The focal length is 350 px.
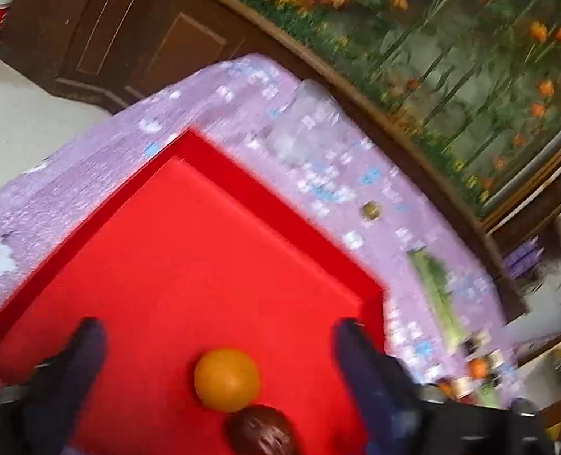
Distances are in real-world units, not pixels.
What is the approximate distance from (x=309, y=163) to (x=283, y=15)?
1.021m

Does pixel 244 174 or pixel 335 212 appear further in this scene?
pixel 335 212

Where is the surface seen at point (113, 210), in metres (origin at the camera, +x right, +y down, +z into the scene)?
(-0.102, -0.011, 0.198)

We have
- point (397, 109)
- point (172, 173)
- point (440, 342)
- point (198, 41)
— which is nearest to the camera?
point (172, 173)

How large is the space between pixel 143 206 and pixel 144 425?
146 mm

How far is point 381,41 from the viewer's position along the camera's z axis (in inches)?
48.15

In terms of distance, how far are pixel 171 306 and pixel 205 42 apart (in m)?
1.298

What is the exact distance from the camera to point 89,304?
0.161 metres

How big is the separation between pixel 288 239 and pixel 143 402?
0.641 ft

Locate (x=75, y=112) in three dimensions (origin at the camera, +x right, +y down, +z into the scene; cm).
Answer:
(-87.8, -51.2, 127.8)

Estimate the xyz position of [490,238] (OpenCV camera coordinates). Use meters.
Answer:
(1.146, 0.056, 1.653)

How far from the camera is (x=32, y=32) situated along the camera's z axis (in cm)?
105.4

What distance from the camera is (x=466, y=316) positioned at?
581 mm

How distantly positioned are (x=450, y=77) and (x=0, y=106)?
6.125 feet

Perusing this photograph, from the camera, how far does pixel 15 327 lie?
0.124 metres

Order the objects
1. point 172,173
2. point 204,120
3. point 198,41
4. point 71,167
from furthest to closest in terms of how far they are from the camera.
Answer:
1. point 198,41
2. point 204,120
3. point 172,173
4. point 71,167

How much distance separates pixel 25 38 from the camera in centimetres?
107.2

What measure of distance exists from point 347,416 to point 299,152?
0.292 metres

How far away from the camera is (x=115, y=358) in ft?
0.504

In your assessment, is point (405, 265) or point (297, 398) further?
point (405, 265)

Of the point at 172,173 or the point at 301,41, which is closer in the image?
the point at 172,173

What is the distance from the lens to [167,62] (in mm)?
1278

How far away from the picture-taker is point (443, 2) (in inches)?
42.00
